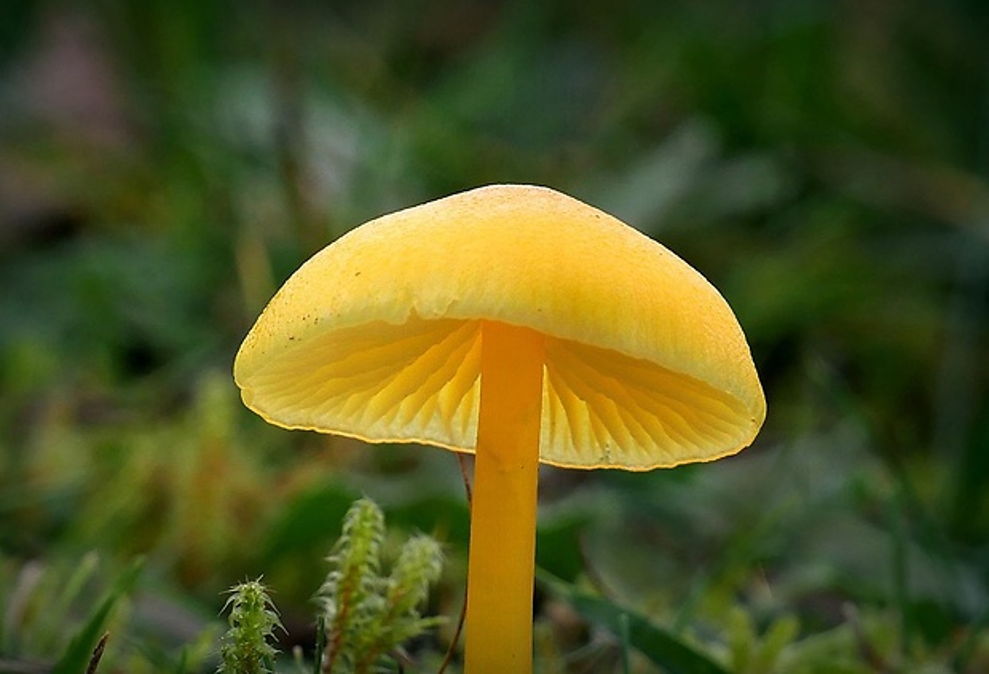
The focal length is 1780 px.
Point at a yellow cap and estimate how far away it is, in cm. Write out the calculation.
Position in the image: (508, 271)
Endpoints: (263, 314), (747, 352)
Apparent span = sqrt((747 - 263)^2 + (352 - 314)^2) = 485 px
Physical span ≈ 3.5 cm
Distance from the camera = focal length * physical span / apparent span = 1780 * 3.5 / 485 = 12.8 cm
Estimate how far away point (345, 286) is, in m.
0.124
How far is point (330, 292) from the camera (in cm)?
12.4
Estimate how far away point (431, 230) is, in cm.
12.5
